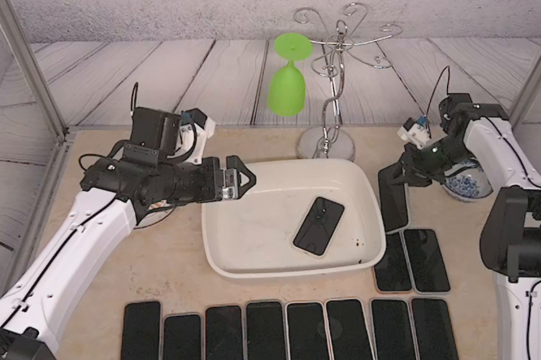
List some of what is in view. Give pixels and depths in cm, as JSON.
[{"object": "phone with purple clear case", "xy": [141, 321], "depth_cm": 90.1}, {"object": "pink case phone under stack", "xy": [324, 212], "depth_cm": 105.7}, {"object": "black phone", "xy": [182, 341], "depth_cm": 87.8}, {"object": "silver wire glass rack", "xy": [346, 36], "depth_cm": 94.1}]
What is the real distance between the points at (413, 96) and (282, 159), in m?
0.372
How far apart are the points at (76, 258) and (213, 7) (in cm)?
69.7
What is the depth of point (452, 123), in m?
0.829
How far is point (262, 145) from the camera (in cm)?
121.6
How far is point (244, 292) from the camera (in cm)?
94.8
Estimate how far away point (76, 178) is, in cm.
115.5
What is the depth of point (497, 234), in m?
0.655
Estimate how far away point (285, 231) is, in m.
1.030
